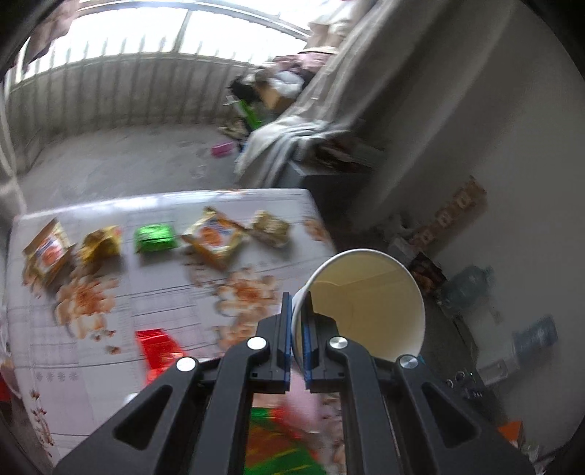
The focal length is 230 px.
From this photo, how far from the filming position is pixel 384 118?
112.9 centimetres

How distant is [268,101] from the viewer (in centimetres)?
119.8

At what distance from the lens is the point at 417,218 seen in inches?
65.13

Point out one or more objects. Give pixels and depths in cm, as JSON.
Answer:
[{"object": "red wrapper", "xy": [157, 347], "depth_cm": 23.7}, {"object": "green packet", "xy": [154, 238], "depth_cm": 31.7}, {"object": "floral table", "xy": [165, 292], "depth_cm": 29.6}, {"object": "draped sofa", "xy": [304, 124], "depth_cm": 94.5}, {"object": "white paper cup", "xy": [369, 303], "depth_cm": 15.6}]

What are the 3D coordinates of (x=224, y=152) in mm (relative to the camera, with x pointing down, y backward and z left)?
(-687, -1497, 489)

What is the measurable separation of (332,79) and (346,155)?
0.40 meters

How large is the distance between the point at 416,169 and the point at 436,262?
0.89m

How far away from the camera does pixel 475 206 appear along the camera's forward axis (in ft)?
4.21

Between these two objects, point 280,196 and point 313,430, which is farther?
point 280,196

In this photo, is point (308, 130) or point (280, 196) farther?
point (308, 130)

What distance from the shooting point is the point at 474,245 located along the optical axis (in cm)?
135.0

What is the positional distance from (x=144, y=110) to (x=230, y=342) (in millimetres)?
1975

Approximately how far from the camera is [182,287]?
0.32 meters

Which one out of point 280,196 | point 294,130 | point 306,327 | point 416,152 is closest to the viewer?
point 306,327

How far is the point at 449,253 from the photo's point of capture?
152.0 centimetres

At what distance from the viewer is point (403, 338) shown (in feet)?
0.42

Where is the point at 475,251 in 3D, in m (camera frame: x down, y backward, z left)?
(0.035, -1.347, -1.452)

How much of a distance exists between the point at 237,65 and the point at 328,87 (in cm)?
116.6
